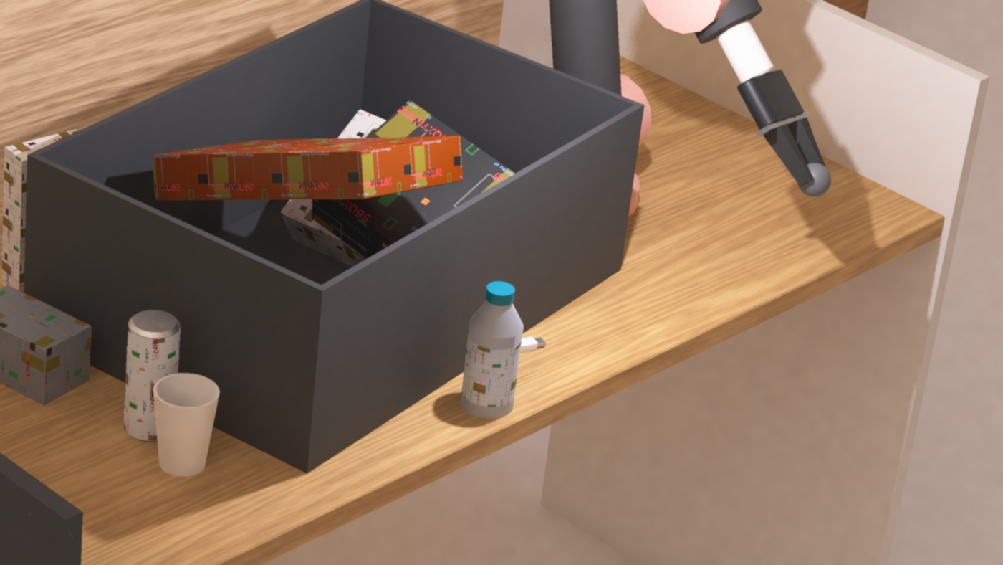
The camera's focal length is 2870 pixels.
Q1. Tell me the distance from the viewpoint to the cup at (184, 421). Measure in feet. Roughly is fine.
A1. 10 ft

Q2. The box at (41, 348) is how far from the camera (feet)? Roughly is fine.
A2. 10 ft

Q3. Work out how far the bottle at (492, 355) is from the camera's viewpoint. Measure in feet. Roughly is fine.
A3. 10 ft

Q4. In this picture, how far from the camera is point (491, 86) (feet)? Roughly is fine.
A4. 11 ft

